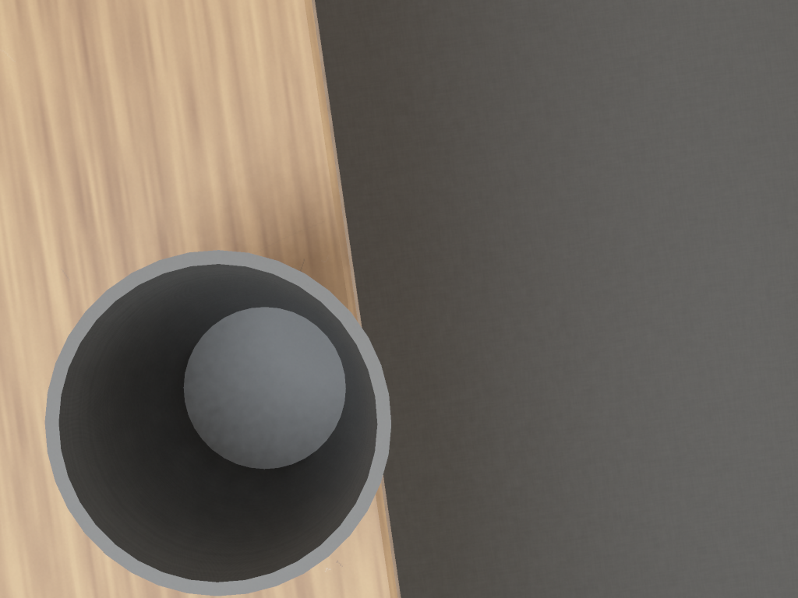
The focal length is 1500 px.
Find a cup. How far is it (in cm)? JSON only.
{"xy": [217, 423], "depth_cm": 42.9}
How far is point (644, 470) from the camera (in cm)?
114.0
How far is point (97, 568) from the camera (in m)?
0.43
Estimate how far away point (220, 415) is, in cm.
42.9
